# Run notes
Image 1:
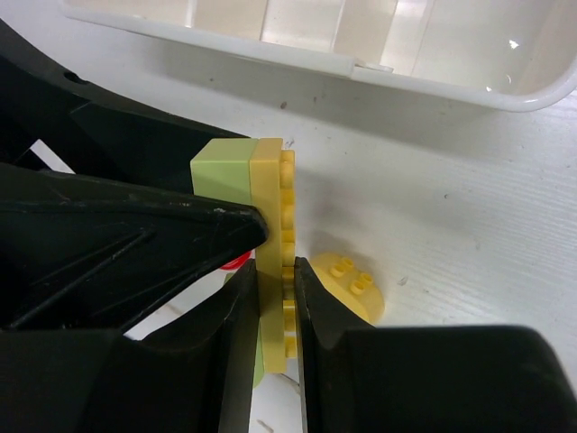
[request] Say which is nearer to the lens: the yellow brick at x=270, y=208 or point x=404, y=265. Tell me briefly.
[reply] Looks like the yellow brick at x=270, y=208.
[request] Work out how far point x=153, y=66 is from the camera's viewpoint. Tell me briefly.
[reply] 30.8 cm, roughly.
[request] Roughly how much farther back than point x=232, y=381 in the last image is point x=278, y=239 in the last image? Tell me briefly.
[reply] Point x=278, y=239 in the last image sits 5.2 cm further back.
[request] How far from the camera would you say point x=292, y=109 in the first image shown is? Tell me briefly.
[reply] 24.6 cm, roughly.
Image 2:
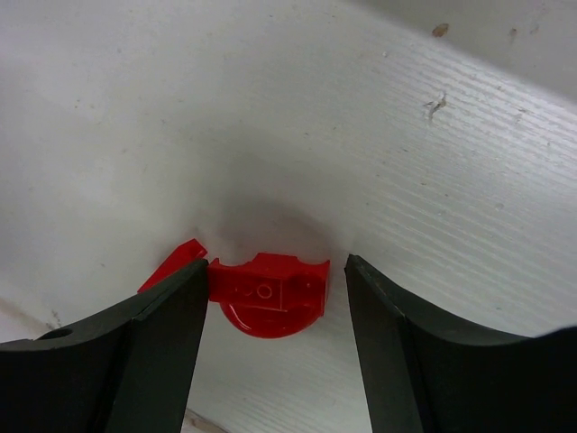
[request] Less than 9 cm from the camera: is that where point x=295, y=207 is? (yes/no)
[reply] No
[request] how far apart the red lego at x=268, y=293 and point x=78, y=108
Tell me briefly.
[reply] About 12.5 cm apart.
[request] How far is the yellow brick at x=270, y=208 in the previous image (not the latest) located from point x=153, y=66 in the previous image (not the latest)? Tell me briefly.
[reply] Around 25.4 cm.
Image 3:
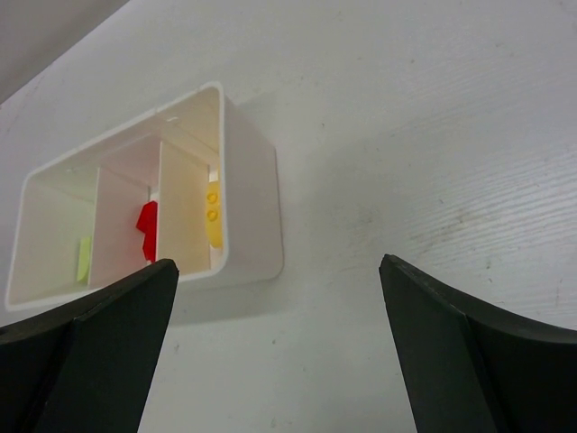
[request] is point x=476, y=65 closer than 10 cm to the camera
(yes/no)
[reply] No
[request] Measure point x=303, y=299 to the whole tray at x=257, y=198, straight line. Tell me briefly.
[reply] The distance is about 8.7 cm.
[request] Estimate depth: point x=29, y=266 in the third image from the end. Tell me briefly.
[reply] Looks like 10.6 cm.
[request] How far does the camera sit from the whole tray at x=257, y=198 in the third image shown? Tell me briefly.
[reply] About 27.1 cm.
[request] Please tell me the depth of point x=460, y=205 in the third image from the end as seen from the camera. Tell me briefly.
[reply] About 20.2 cm.
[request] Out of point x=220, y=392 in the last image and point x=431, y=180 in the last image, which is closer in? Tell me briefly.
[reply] Point x=431, y=180 in the last image, it seems.
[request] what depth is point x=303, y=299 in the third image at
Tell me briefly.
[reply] 28.4 cm.
